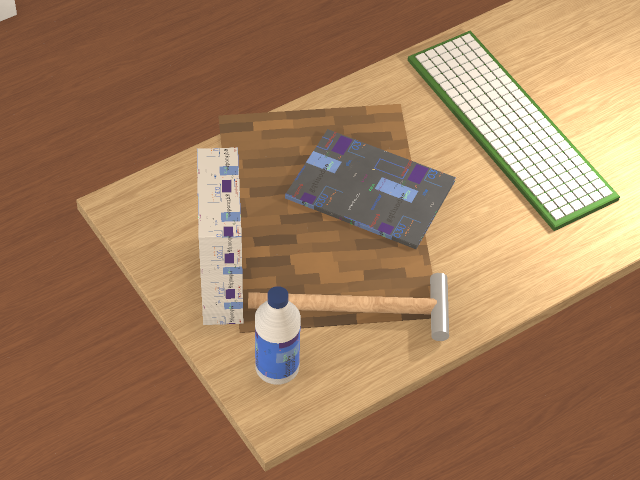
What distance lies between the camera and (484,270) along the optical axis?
264.8 centimetres

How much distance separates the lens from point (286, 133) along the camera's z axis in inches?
110.72

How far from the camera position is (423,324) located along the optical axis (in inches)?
101.62

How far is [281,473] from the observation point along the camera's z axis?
3239 mm

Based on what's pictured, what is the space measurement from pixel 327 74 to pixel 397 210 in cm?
123.8

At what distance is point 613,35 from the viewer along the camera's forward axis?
117.16 inches

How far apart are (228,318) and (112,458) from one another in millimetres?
799

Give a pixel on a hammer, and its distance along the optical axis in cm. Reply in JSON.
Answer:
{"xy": [378, 304], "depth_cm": 257.1}

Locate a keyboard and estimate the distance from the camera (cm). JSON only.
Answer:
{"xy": [513, 130], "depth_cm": 280.8}

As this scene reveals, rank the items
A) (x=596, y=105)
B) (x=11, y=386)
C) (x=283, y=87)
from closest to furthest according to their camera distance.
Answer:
(x=596, y=105), (x=11, y=386), (x=283, y=87)

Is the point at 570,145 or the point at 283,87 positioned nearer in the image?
the point at 570,145

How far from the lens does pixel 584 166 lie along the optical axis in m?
2.763

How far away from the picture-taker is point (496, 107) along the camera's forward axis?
284.0cm

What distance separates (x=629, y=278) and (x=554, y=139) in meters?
0.832

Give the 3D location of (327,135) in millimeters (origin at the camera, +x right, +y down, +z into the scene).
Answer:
(12, -173, 2799)

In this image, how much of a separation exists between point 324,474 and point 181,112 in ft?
3.228

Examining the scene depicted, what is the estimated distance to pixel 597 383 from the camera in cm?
338.4

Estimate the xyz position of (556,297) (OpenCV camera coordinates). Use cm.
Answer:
(36.6, 8.9, 261.9)

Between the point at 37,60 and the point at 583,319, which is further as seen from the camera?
the point at 37,60
